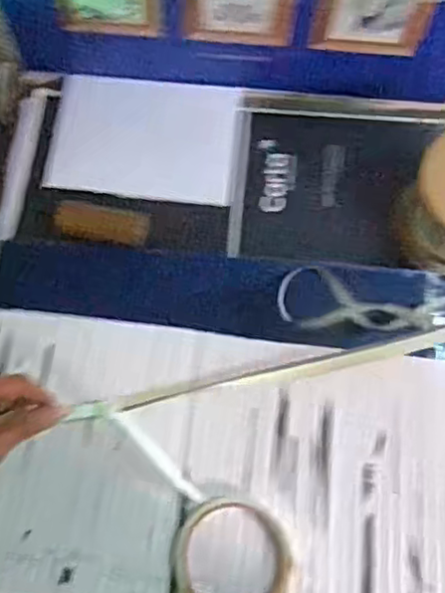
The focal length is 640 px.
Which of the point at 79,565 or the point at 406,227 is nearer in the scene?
the point at 79,565

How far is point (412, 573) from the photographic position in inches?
20.29

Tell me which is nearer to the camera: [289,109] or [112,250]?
[112,250]

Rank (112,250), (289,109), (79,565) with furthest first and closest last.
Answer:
(289,109) > (112,250) > (79,565)

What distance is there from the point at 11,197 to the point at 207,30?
32.1 cm

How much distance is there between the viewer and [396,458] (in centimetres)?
54.3

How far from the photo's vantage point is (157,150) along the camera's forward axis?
84.4cm

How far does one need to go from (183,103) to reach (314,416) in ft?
1.644

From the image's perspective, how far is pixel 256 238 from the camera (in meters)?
0.794

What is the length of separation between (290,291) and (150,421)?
0.263 metres

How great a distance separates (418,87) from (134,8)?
1.234ft

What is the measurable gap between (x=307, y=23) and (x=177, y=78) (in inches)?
8.05

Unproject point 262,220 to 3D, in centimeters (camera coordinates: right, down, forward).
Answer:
(5.0, -9.6, 80.5)

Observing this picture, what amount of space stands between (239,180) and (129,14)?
0.792 feet

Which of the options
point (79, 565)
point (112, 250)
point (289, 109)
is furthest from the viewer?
point (289, 109)

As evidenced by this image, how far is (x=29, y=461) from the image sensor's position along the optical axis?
1.757 ft

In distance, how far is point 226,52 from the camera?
830 millimetres

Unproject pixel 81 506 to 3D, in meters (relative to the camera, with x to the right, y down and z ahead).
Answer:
(-0.115, 0.171, 0.525)

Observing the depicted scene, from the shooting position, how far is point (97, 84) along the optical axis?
87.3 cm

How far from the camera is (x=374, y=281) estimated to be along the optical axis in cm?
76.2

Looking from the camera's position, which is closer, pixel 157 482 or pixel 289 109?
pixel 157 482

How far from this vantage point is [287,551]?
0.512m

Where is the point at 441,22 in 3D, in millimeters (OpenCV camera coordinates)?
(251, -315, 732)
